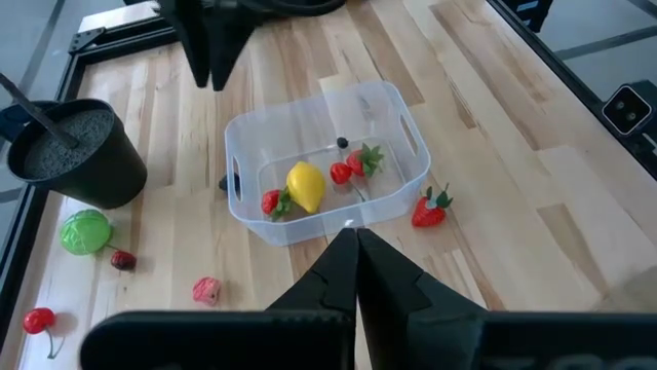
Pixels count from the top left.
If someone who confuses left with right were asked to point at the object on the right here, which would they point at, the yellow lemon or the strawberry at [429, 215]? The yellow lemon
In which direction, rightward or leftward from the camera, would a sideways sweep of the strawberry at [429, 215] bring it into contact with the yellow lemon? Leftward
